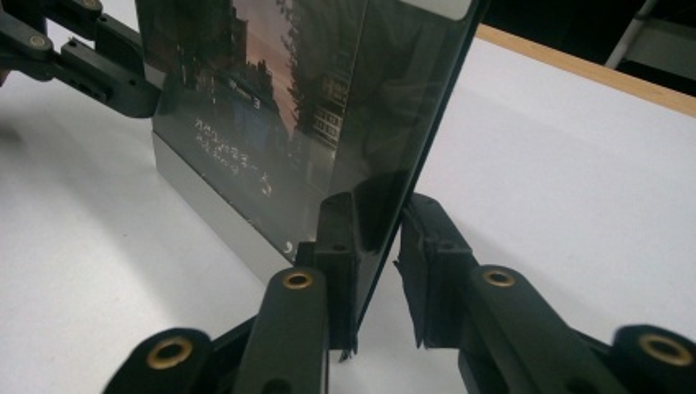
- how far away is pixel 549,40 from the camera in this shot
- 133.1 centimeters
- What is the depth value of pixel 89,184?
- 20.5 centimeters
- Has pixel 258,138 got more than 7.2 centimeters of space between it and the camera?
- yes
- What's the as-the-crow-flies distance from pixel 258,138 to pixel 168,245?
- 9.5 centimeters
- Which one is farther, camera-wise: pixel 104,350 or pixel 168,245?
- pixel 168,245
